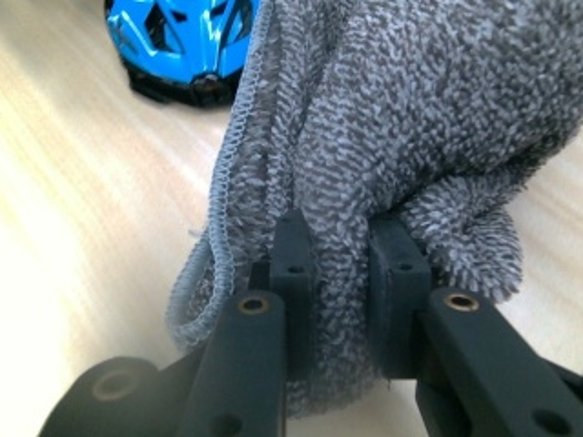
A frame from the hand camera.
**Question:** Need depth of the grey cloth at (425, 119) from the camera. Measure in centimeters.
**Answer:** 7.8

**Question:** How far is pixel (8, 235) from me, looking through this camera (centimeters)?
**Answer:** 14.1

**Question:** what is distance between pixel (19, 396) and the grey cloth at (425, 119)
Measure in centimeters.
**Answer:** 14.0

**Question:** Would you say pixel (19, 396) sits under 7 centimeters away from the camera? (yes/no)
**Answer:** no

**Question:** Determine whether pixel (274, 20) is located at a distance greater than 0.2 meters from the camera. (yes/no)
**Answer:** no

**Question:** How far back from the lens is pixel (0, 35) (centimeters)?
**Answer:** 17.4

